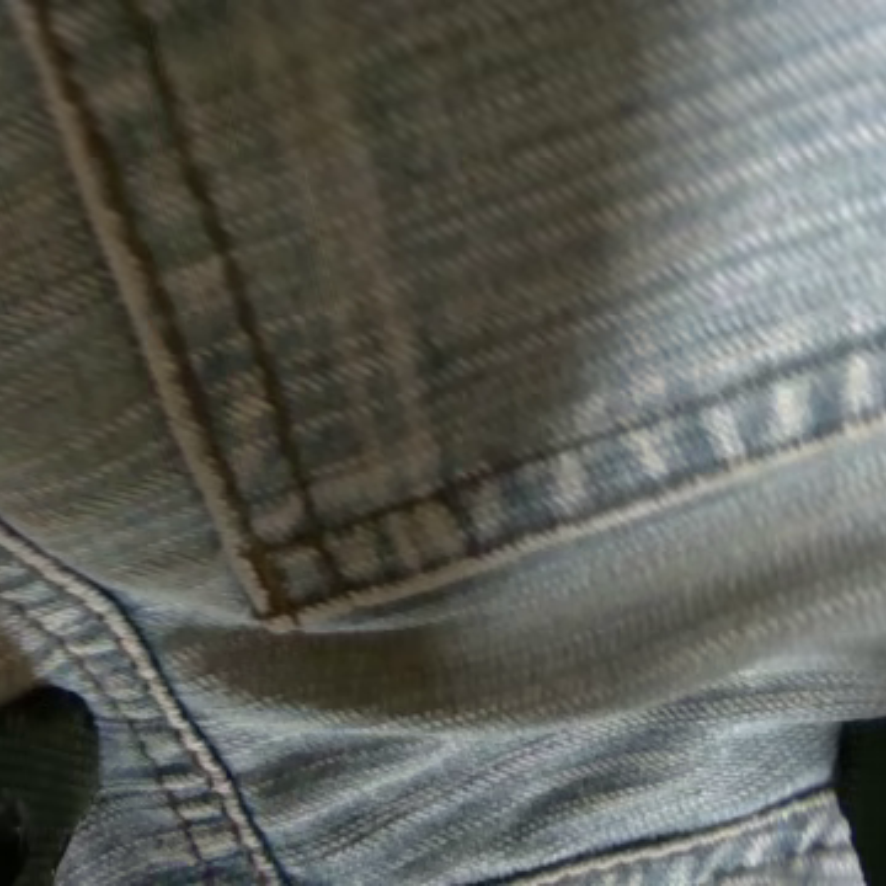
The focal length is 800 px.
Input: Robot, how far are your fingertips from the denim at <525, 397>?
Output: The separation between the fingertips and the denim at <525, 397> measures 4.4 centimetres.
